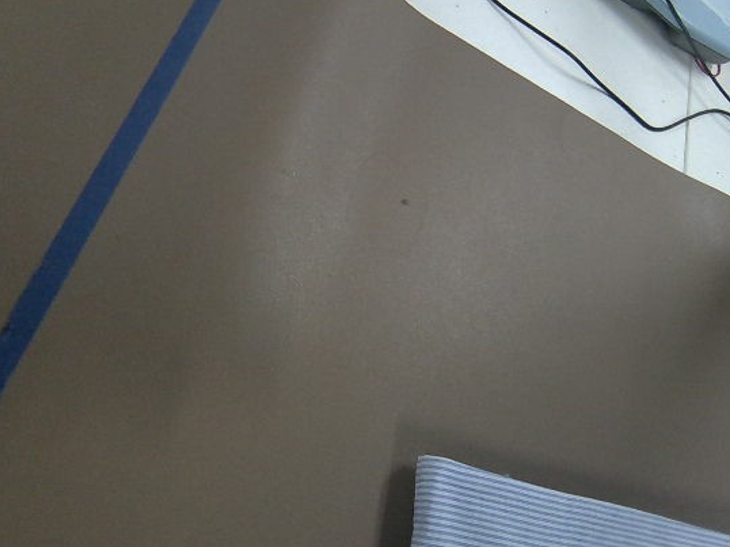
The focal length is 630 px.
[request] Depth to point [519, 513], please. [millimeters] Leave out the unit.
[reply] 276
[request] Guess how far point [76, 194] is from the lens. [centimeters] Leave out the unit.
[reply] 24.4
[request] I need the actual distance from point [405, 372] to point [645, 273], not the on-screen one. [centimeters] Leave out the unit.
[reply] 17.1
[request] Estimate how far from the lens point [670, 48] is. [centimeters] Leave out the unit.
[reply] 62.8
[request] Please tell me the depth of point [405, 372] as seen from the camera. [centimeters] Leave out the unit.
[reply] 27.6
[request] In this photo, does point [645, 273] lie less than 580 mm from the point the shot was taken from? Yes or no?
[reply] yes
